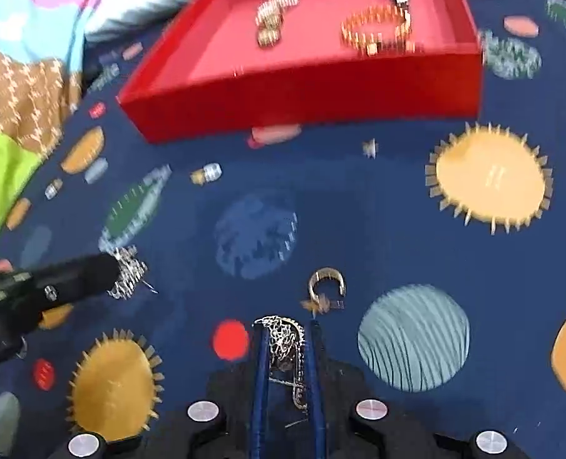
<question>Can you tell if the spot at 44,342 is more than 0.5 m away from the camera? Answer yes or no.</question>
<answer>no</answer>
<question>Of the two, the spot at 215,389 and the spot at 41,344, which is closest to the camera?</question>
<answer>It looks like the spot at 215,389 is nearer.</answer>
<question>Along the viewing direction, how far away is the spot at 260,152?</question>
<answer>Maybe 0.243 m.</answer>
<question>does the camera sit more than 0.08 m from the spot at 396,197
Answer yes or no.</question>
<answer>yes</answer>
